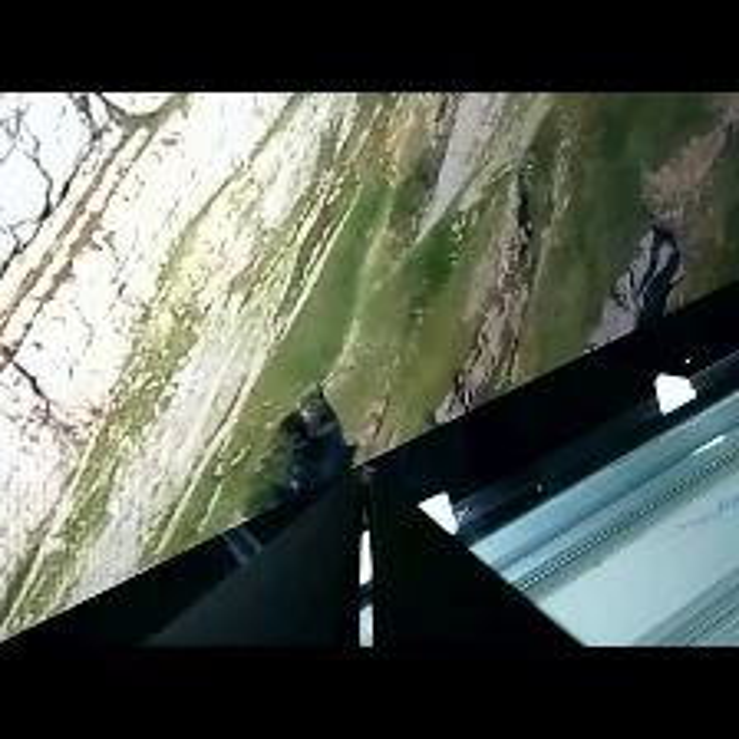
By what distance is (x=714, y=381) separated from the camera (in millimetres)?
448

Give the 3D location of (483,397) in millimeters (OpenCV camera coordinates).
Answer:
(66, 7, 378)

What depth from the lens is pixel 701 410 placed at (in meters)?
0.446

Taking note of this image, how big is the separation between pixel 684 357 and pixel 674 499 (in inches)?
3.15

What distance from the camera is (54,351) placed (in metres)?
0.288

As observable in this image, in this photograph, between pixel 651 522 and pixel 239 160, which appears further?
pixel 651 522

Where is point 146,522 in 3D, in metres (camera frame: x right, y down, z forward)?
(-0.078, 0.056, 0.315)

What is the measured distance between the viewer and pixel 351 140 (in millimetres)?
327

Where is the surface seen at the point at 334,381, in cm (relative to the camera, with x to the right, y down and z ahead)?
(-0.4, -0.1, 34.1)

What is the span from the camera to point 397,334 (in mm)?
351

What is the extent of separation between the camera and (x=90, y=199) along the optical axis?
285mm

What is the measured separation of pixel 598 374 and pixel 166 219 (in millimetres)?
234

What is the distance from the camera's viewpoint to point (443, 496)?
377 millimetres

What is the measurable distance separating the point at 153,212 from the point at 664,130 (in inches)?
10.39

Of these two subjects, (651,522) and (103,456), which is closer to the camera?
(103,456)

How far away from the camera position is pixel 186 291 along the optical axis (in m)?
0.306

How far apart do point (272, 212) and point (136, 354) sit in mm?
77

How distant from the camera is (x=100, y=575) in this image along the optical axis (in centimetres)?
31.0

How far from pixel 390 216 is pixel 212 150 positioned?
3.23 inches

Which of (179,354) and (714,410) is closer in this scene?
(179,354)

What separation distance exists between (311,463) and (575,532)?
160 millimetres
